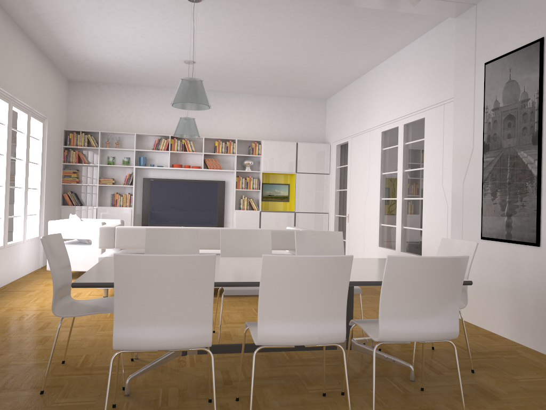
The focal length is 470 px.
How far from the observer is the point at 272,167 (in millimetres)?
9835

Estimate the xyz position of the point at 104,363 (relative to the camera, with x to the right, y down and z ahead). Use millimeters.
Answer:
(-1202, 1204, 3379)

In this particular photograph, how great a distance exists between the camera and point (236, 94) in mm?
10096

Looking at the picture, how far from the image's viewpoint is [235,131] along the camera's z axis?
10.1 m

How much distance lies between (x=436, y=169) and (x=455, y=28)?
1691 millimetres

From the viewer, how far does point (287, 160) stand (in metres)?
9.90

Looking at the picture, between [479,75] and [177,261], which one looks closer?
[177,261]

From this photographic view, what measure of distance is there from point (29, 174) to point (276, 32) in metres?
4.32

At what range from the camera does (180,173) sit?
9758 millimetres

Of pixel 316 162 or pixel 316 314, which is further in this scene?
pixel 316 162

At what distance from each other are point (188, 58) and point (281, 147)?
2.92m

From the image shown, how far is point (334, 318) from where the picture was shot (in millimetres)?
2466

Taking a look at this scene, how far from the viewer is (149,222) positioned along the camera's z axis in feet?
31.3

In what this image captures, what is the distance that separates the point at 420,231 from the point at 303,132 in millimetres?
4617

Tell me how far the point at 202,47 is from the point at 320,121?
13.1 ft

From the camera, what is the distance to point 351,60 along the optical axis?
297 inches

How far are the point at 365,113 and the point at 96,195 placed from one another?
545cm

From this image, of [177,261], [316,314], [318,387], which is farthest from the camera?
[318,387]

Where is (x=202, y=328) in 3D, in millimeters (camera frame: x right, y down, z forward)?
(-346, 656, 2334)

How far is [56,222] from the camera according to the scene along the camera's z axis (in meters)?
6.77

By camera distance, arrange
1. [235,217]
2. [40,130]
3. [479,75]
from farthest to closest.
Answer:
[235,217], [40,130], [479,75]

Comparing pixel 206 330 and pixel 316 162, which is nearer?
pixel 206 330

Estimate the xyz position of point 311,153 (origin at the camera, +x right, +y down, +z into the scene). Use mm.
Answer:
(807, -880, 10007)
